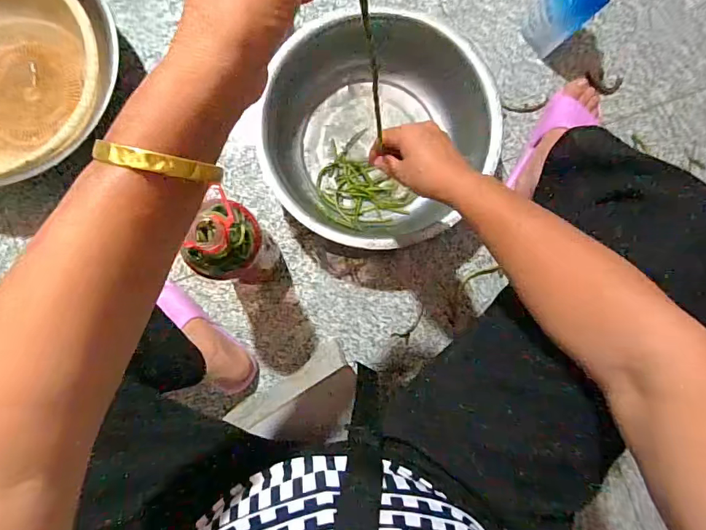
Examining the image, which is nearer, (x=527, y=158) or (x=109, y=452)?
(x=109, y=452)

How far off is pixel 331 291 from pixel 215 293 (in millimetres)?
190

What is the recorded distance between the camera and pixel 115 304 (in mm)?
197

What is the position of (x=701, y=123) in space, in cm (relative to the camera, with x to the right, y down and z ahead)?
(58.6, -23.9, 80.8)

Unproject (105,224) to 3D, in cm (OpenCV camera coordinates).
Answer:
(-10.8, -1.7, 18.7)

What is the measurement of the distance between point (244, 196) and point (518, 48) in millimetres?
517

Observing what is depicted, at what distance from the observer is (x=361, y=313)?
2.405 feet

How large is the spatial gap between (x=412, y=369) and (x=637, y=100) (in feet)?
1.918

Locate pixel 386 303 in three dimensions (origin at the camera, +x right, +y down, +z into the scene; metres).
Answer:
(0.053, 0.063, 0.735)

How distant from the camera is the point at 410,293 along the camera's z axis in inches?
29.06

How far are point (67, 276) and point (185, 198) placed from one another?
65 millimetres

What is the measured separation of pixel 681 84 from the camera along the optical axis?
2.610 ft

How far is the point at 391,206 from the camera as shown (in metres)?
0.730

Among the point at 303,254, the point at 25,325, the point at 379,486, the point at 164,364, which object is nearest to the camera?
the point at 25,325

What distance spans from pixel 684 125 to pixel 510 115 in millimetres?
296

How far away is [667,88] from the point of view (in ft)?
2.598

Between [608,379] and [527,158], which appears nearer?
[608,379]

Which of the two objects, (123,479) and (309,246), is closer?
(123,479)

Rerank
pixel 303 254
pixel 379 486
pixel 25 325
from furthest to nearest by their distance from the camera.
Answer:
pixel 303 254 → pixel 379 486 → pixel 25 325

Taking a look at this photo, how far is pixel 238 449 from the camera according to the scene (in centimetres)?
46.0

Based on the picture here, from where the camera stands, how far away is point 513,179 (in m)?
0.744

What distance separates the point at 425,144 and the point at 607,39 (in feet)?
1.847

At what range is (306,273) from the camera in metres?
0.729
